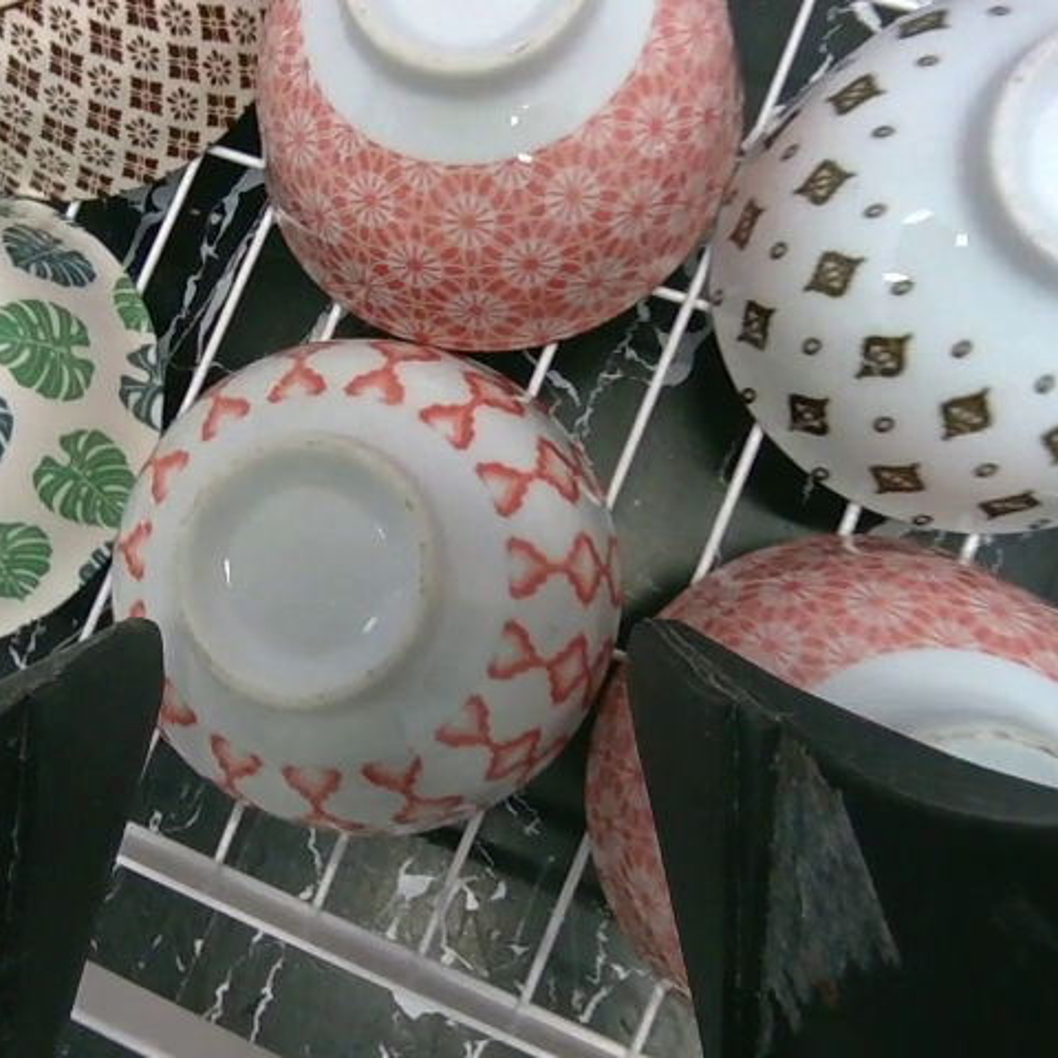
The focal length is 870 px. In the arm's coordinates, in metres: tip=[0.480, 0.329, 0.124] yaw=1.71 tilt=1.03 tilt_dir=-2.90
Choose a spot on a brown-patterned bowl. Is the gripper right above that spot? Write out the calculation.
Brown-patterned bowl: at (67, 100)
Spot straight below the gripper: (395, 634)
Offset right in the image ≈ -0.082 m
Offset up in the image ≈ 0.124 m
Image right, in the arm's axes = (cos(yaw), sin(yaw)) = (cos(1.71), sin(1.71)) = (-0.139, 0.990)
Image up, in the arm's axes = (-sin(yaw), cos(yaw)) = (-0.990, -0.139)
Move = offset right × image right + offset up × image up = -0.082 × (-0.139, 0.990) + 0.124 × (-0.990, -0.139) = (-0.111, -0.098) m
Target = tip + move = (0.480, 0.329) + (-0.111, -0.098) = (0.369, 0.231) m
Length of the move = √((-0.111)² + (-0.098)²) = 0.148 m
Lined up (within 0.02 m)? 0.148 ≥ 0.02, so no
